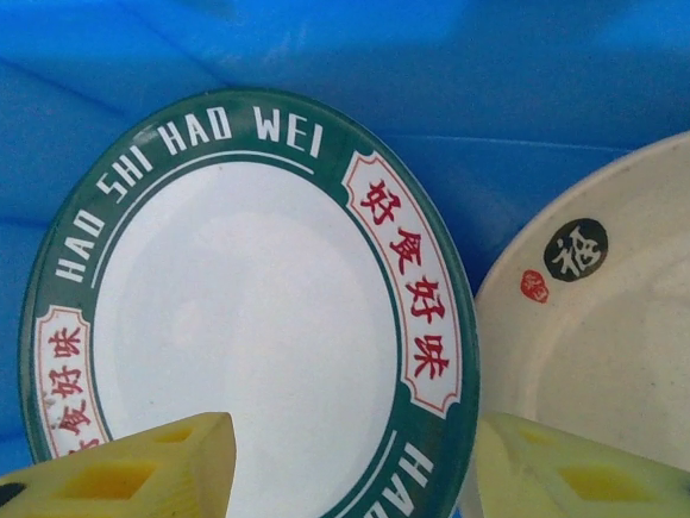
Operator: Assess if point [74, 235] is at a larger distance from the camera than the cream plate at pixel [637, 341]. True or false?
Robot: True
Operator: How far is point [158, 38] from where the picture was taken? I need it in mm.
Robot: 134 millimetres
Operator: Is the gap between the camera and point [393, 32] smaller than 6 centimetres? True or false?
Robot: False
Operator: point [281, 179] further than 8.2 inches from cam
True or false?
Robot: False
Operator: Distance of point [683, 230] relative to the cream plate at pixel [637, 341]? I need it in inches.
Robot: 1.3 inches
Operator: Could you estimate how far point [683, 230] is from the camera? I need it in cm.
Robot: 11.9 centimetres
